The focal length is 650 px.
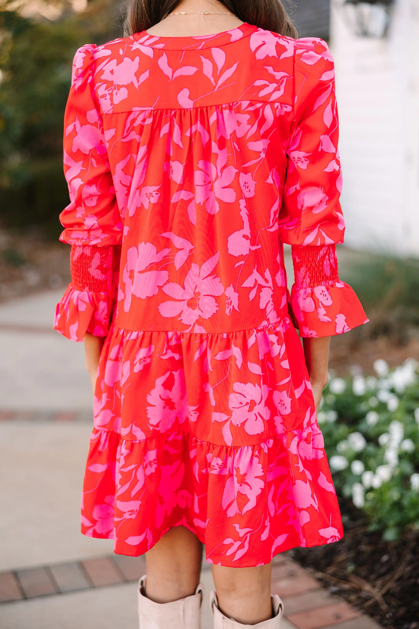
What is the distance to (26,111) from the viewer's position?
9.12 meters

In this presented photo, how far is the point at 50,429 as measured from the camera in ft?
11.7

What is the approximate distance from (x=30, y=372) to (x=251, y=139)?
3.58m

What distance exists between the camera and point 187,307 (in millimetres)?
1344

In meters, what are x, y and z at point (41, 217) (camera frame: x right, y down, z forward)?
(-2.80, -1.62, 10.79)

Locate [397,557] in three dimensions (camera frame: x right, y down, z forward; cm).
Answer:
(69, 89, 238)

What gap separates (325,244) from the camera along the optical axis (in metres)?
1.34

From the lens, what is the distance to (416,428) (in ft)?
8.82

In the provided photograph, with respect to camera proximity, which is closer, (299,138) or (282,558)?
(299,138)

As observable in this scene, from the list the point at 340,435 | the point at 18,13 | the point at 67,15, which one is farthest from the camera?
the point at 67,15

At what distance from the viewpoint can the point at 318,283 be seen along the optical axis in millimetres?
1384

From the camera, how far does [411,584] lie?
2.23 metres

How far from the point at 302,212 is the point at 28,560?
177 cm

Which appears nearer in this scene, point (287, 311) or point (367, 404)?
point (287, 311)

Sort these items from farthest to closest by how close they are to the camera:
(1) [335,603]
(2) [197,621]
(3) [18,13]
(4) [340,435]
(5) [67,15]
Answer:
(5) [67,15], (3) [18,13], (4) [340,435], (1) [335,603], (2) [197,621]

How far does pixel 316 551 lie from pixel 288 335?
145 centimetres

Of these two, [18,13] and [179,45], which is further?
[18,13]

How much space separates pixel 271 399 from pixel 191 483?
285 millimetres

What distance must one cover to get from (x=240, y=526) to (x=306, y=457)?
0.20 meters

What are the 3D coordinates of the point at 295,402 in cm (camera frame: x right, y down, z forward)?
(18, 18, 135)

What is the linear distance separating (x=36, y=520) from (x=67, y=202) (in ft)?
28.3

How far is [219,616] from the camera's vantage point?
1405mm

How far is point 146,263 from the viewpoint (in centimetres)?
135
